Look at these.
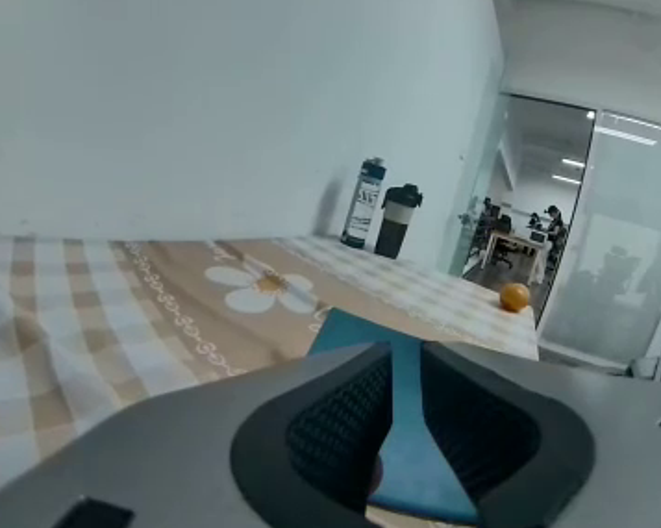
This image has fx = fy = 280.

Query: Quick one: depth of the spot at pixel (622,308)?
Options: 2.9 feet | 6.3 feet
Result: 6.3 feet
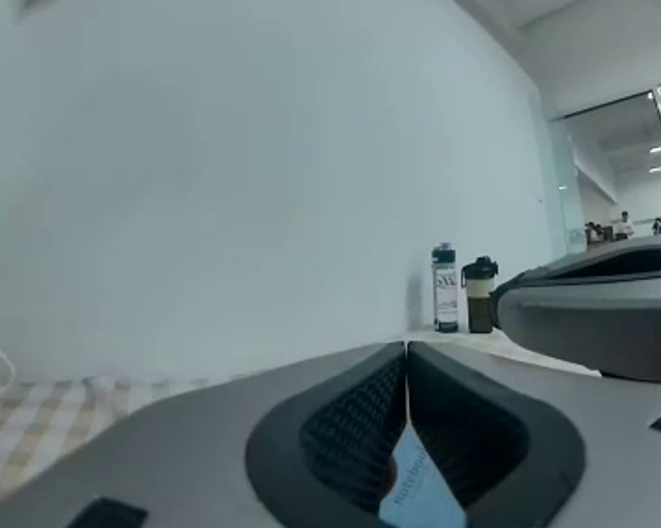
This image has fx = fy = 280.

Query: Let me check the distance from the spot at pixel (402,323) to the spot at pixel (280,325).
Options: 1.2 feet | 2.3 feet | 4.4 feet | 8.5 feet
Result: 1.2 feet
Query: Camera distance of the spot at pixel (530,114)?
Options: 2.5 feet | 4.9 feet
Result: 4.9 feet
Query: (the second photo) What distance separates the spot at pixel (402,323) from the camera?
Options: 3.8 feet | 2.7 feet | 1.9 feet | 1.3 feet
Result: 2.7 feet
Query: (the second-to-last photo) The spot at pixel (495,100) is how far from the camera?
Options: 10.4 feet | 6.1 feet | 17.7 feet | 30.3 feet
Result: 6.1 feet
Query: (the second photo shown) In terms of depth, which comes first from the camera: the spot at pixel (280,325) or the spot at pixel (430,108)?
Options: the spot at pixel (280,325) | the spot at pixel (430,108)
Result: the spot at pixel (280,325)
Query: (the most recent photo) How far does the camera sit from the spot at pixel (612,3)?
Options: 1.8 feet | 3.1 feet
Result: 3.1 feet
